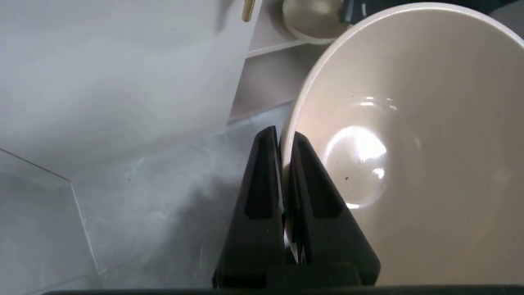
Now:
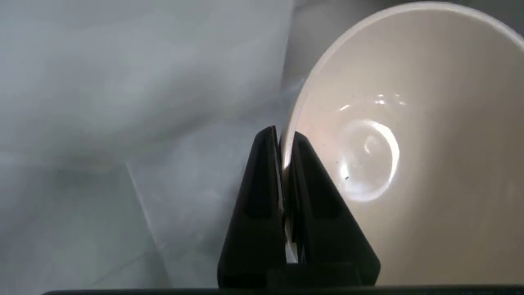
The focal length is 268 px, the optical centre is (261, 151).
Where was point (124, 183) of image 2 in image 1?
[69, 203]
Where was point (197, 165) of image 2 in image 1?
[146, 188]
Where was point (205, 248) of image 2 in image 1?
[150, 270]
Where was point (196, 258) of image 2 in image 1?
[139, 281]
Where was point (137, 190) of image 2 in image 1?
[81, 212]
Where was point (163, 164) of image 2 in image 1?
[112, 186]
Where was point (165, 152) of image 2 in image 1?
[115, 174]
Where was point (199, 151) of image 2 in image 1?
[149, 175]
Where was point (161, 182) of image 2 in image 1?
[108, 204]
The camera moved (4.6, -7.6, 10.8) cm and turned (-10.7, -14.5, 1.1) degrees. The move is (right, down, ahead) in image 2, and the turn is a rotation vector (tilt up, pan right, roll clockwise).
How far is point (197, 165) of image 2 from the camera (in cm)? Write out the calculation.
Same point in image 1: (146, 188)
Lens distortion: small
Without the rotation = (146, 188) rotated by (10.7, 14.5, -1.1) degrees = (221, 138)
Parallax in y = 138 − 165 = -27 px
Pixels from centre = 138 − 151 = -13 px
Depth = (focal length × move down − pixels from centre × move ahead) ÷ parallax = (268 × (-7.6) − (-13) × 10.8) ÷ (-27) = (-2036.8 − (-140.4)) ÷ (-27) = -1896.4 ÷ (-27) = 70.2 cm
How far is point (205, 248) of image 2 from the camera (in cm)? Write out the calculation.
Same point in image 1: (150, 270)
Lens distortion: small
Without the rotation = (150, 270) rotated by (10.7, 14.5, -1.1) degrees = (229, 210)
Parallax in y = 210 − 248 = -38 px
Pixels from centre = 210 − 151 = 59 px
Depth = (focal length × move down − pixels from centre × move ahead) ÷ parallax = (268 × (-7.6) − 59 × 10.8) ÷ (-38) = (-2036.8 − 637.2) ÷ (-38) = -2674 ÷ (-38) = 70.4 cm
